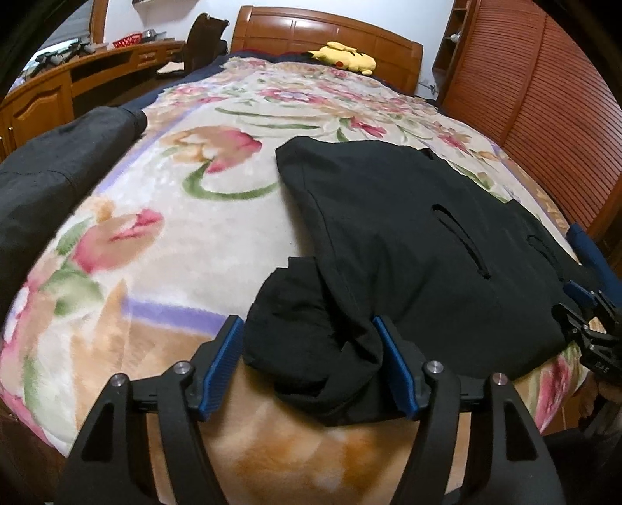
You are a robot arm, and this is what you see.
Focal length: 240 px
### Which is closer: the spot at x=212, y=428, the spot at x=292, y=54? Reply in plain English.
The spot at x=212, y=428.

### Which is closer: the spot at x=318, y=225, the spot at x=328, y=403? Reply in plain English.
The spot at x=328, y=403.

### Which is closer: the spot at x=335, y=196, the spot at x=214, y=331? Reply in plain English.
The spot at x=214, y=331.

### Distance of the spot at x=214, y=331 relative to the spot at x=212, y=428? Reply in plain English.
Best guess: 4.8 cm.

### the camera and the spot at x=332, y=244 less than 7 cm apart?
no

